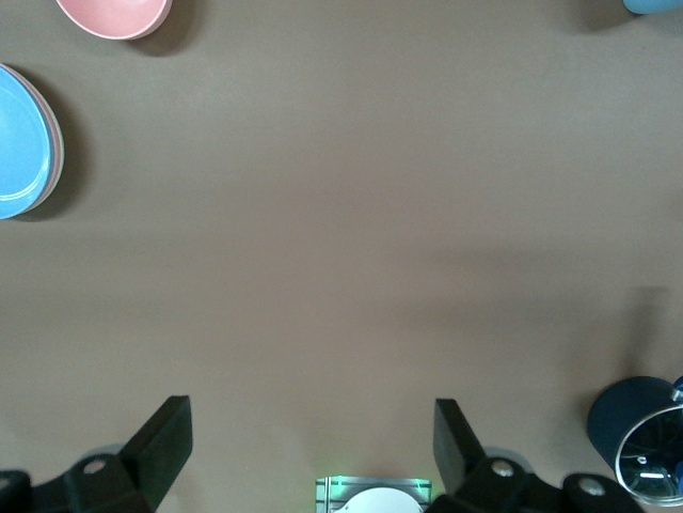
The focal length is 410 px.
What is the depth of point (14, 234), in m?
0.579
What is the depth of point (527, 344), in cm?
62.0
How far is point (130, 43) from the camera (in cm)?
51.6
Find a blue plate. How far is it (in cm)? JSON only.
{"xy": [22, 140], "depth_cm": 53.1}
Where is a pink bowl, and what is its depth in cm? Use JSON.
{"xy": [113, 16], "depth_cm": 49.1}
